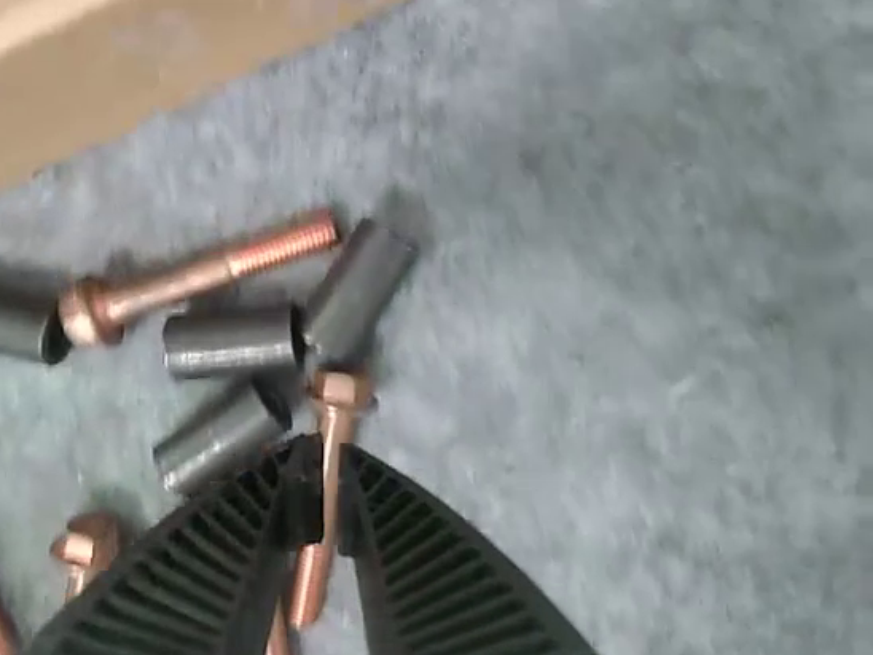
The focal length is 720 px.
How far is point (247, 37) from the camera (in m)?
0.16
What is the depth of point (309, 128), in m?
0.19
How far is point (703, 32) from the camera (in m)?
0.18
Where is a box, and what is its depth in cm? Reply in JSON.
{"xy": [56, 53], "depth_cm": 13.1}
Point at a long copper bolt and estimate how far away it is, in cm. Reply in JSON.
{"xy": [96, 309], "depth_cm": 18.5}
